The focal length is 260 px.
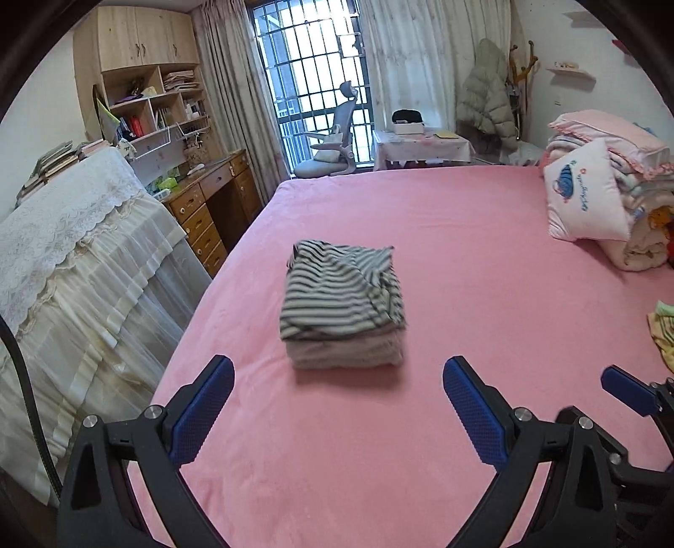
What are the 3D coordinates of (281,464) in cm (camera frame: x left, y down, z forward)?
(9.7, 31.8, 37.9)

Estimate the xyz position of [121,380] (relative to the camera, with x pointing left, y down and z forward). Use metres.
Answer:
(0.834, 0.362, 0.702)

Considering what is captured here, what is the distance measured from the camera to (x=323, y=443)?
1.334 feet

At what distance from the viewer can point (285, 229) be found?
101.4 centimetres

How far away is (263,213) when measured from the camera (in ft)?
3.872

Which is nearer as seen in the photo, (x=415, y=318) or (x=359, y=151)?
(x=415, y=318)

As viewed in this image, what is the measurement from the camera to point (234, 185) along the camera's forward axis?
6.395 feet

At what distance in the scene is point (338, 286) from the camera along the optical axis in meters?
0.478

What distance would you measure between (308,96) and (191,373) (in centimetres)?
241.6

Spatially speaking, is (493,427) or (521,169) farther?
(521,169)

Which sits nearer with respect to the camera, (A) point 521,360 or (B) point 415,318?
(A) point 521,360

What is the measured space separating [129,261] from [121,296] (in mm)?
166

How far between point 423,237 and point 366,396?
0.572 meters

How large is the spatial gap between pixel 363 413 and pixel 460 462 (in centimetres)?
20.6

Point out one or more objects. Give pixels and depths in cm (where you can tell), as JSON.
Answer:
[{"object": "white pillow", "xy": [584, 198]}, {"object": "yellow cloth", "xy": [664, 331]}, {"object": "barred window", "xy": [314, 80]}, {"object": "folded striped garment", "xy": [337, 291], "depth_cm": 46.9}]

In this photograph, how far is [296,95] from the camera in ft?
6.321

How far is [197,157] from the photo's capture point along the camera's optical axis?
1.951m

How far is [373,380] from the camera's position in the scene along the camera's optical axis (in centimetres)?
49.1
